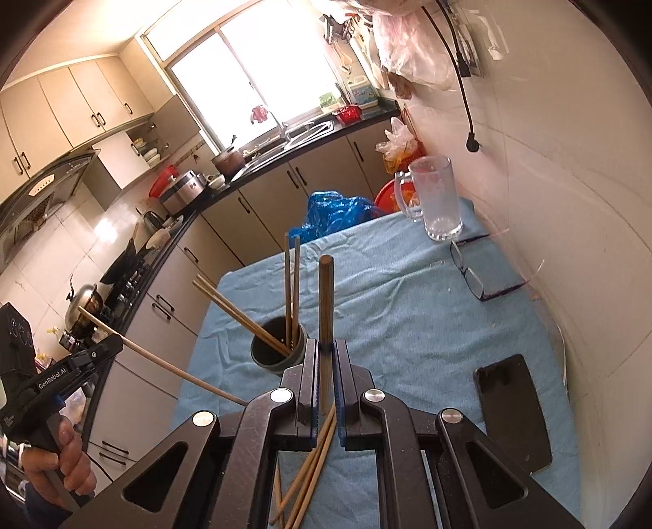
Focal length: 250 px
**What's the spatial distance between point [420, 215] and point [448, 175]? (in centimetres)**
About 11.9 centimetres.

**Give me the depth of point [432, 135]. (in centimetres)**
About 80.3 centimetres.

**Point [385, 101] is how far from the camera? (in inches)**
About 47.6 inches.

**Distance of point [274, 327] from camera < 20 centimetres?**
No.

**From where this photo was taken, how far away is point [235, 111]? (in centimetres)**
About 158.1 centimetres.

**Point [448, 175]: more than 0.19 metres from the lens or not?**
Yes.

